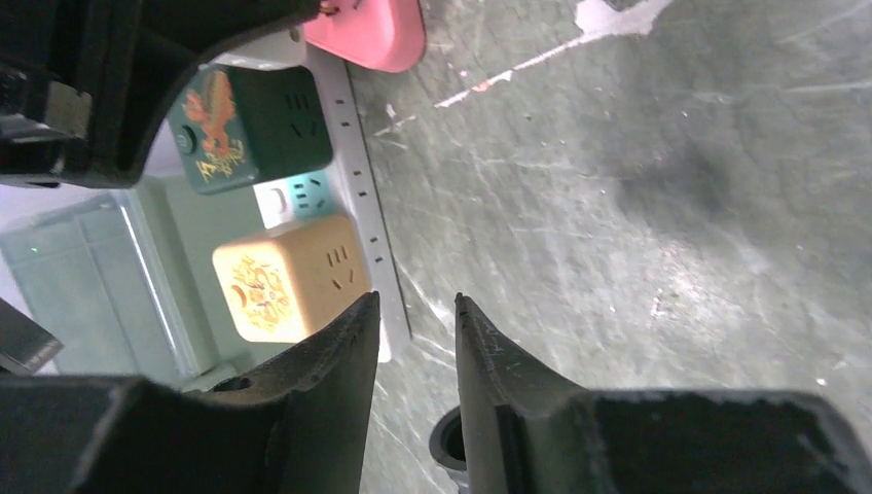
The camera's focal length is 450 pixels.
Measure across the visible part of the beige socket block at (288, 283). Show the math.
Actual size ≈ 7.7 cm
Opposite edges: (228, 304), (362, 259)
Apparent size = √((362 - 228)² + (304 - 259)²) = 141 px
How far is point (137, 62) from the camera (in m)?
0.111
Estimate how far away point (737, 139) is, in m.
0.131
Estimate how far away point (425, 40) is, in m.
0.210
